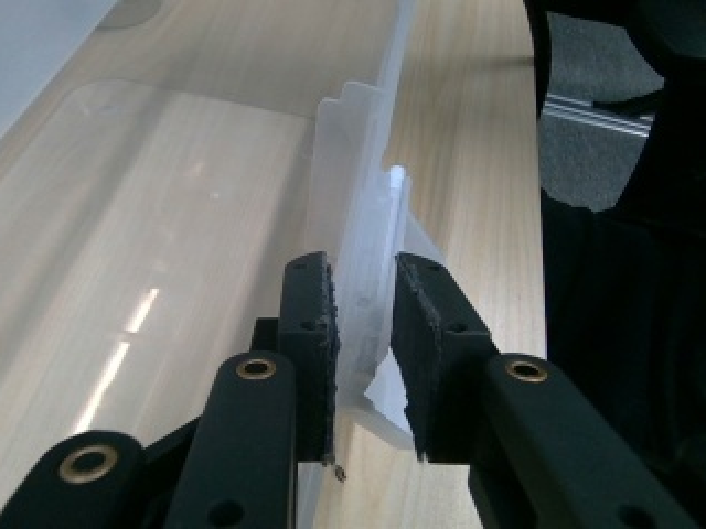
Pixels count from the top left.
From the camera, how far is the point at (607, 393), in centimeters? A rough figure will do. Write numbers in words.
twenty-nine centimetres
Which has more distance from the camera: the point at (307, 314) or the point at (515, 236)?
the point at (515, 236)
Quick one: depth of the point at (665, 386), in centimeters? A rough figure will do. Write numbers in words.
twenty-eight centimetres
Say the depth of the point at (327, 474). (Unit: centimeters) A rough figure will do. Write numbers in words.
nineteen centimetres
